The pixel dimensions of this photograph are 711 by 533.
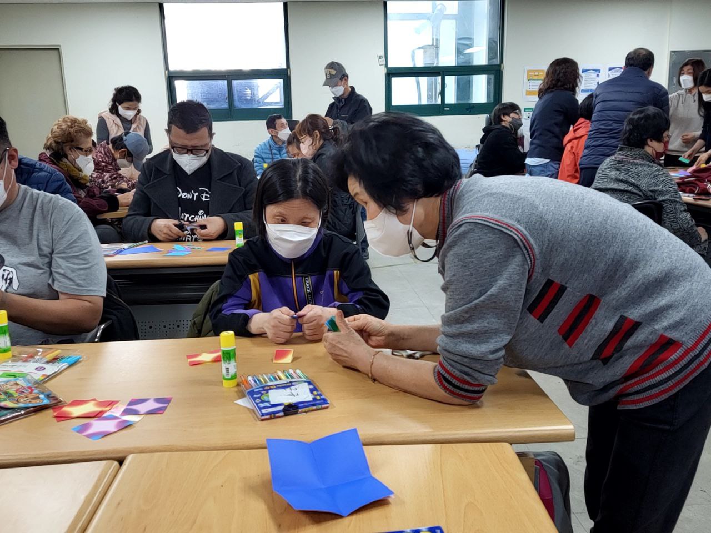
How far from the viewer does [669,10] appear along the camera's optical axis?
8688mm

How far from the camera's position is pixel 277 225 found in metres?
1.85

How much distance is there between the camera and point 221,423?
3.78 feet

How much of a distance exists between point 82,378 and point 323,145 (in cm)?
328

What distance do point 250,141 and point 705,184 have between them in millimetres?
6517

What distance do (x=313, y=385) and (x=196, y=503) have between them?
0.44 meters

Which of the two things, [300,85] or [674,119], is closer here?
[674,119]

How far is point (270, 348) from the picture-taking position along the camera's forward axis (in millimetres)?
1578

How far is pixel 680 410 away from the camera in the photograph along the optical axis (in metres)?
1.12

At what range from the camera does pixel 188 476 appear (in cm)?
97

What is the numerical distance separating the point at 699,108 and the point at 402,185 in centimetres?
491

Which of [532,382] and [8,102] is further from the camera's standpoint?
[8,102]

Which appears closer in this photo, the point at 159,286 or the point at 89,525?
the point at 89,525

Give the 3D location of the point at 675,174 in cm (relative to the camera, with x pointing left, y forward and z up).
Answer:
(-237, 429, 68)

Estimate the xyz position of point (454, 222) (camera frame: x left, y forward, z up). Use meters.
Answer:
(-0.18, 1.06, 0.08)

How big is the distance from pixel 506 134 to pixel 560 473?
4.39 meters

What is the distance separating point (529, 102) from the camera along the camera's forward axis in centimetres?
895

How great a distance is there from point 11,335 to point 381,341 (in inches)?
46.4

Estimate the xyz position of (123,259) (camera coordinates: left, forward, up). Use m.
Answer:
(1.03, 2.58, 0.03)

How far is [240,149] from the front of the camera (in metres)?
8.82

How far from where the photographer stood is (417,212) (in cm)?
117

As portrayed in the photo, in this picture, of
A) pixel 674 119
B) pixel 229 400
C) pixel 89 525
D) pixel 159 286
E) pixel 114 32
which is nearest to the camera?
pixel 89 525

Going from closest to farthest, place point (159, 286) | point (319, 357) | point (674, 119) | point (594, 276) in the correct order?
point (594, 276) < point (319, 357) < point (159, 286) < point (674, 119)
